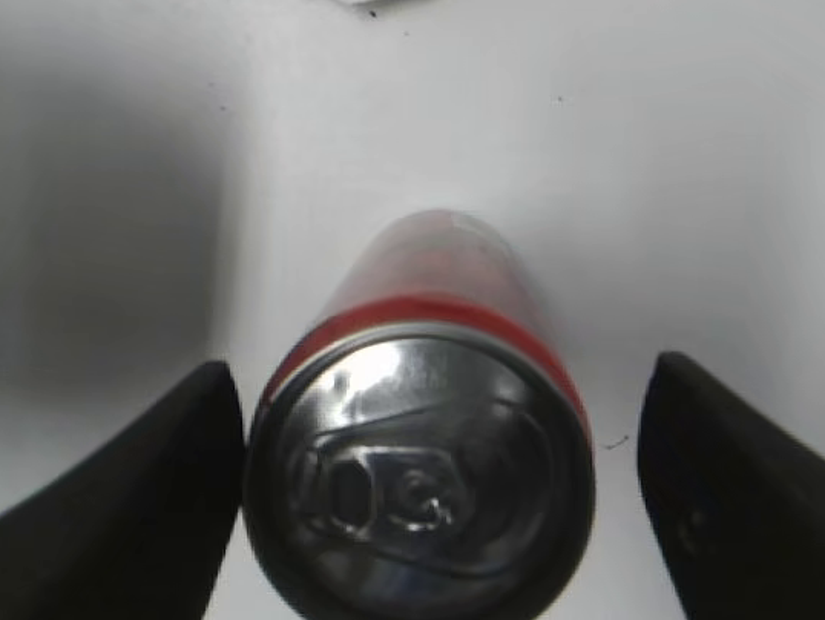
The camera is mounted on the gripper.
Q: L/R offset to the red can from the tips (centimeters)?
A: 0.5 centimetres left
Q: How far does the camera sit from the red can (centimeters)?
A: 11.4 centimetres
